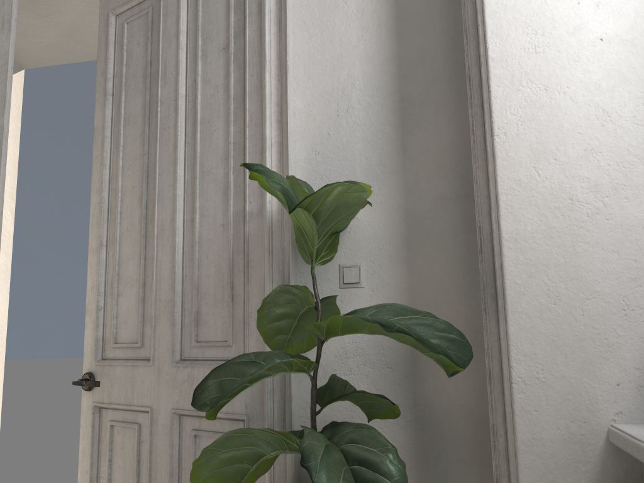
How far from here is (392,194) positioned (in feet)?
5.97

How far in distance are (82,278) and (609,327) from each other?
1750 inches

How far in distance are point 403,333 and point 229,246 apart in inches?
38.5

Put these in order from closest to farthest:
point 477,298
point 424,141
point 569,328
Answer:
point 569,328
point 477,298
point 424,141

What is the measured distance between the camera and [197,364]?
6.58 feet

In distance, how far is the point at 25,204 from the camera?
39754 mm

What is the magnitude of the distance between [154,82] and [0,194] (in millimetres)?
759

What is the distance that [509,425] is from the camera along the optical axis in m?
1.32

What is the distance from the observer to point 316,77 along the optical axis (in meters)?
1.94

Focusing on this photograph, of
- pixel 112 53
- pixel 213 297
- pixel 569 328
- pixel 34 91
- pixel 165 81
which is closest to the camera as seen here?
pixel 569 328

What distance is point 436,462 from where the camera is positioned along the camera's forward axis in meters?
1.67

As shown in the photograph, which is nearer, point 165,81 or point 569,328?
point 569,328

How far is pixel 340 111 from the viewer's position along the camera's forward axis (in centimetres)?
190

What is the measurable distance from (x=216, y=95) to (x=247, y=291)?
2.61 ft

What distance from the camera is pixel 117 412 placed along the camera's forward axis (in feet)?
7.43

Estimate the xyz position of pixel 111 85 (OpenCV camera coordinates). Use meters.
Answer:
(-0.97, -0.74, 2.56)

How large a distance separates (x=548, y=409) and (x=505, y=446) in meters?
0.16

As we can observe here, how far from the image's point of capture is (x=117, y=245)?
2389 mm

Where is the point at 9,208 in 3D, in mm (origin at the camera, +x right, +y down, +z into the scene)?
(-1829, -222, 3266)

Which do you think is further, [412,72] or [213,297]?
[213,297]

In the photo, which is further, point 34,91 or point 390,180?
point 34,91

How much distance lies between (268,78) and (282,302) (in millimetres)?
827

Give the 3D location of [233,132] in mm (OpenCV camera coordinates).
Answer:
(-331, -423, 2073)
